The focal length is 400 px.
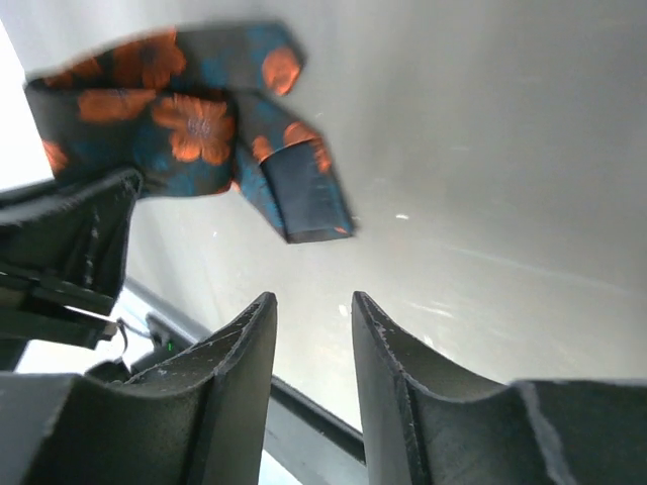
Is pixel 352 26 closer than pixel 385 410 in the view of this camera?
No

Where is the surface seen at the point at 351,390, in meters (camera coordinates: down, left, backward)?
(0.108, -0.021, -0.294)

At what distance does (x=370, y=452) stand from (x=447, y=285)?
0.107m

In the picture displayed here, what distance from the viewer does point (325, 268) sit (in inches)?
9.94

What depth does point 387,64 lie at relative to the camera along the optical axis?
0.536ft

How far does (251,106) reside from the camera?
8.69 inches

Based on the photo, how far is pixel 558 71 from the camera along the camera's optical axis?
12.4 cm

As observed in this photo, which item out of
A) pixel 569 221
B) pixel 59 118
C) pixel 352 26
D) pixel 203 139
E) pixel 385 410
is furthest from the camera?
pixel 203 139

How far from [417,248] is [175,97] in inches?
5.98

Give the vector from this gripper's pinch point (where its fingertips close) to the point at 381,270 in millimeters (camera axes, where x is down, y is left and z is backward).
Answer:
(-7, -36, -69)

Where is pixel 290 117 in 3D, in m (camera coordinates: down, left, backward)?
(-0.068, 0.017, -0.211)

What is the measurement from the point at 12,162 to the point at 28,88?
55.3cm

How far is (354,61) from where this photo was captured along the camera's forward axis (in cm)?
17.4

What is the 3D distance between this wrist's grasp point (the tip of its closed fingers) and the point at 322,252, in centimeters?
9.9

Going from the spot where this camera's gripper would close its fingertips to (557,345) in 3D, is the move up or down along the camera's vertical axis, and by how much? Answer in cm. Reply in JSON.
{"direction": "down", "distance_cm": 2.1}

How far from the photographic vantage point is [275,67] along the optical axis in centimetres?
19.9

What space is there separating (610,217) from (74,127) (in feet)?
0.758

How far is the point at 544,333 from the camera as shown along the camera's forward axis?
0.166 meters

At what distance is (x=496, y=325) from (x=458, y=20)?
0.418 ft

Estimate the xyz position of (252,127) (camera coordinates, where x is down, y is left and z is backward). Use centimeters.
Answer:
(-6.9, 4.1, -23.0)

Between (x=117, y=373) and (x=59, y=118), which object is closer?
(x=59, y=118)

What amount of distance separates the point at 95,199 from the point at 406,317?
177 millimetres

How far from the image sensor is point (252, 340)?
0.097 meters

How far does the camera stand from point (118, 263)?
0.721 ft

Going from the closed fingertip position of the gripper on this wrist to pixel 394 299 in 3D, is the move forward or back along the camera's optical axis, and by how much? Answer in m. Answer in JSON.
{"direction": "forward", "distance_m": 0.071}

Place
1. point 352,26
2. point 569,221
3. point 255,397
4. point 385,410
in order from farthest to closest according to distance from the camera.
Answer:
point 352,26 → point 569,221 → point 255,397 → point 385,410

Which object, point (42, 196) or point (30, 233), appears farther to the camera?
point (42, 196)
